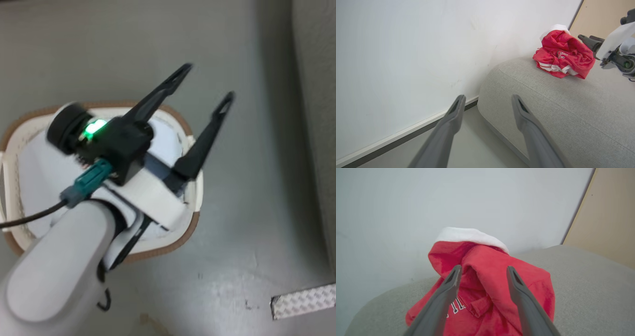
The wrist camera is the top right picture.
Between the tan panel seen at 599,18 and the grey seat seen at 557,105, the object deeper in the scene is the tan panel.
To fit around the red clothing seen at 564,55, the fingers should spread 189mm.
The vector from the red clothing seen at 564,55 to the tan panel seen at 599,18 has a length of 984mm.
